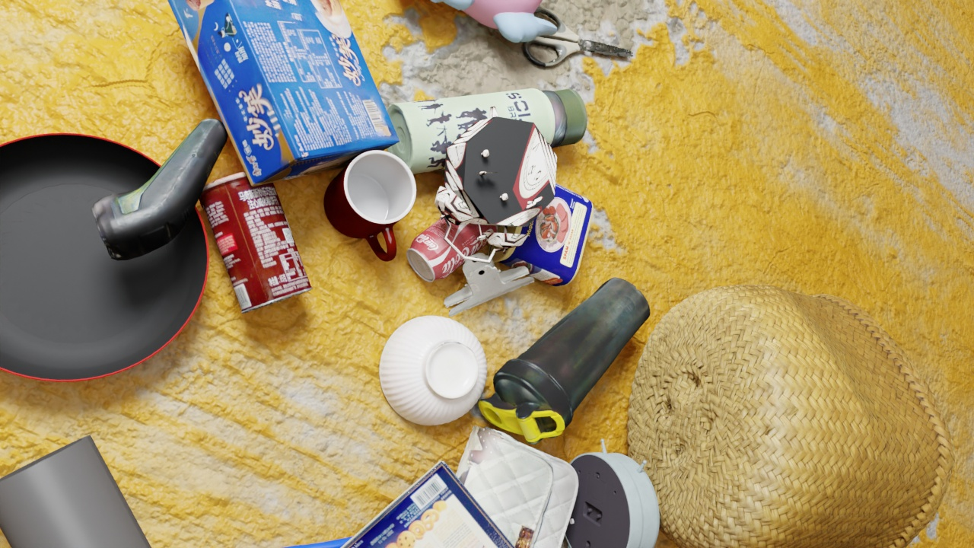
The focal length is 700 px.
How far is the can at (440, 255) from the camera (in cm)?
75.7
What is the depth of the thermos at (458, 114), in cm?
78.6
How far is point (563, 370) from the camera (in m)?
0.736
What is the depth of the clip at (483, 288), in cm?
74.5
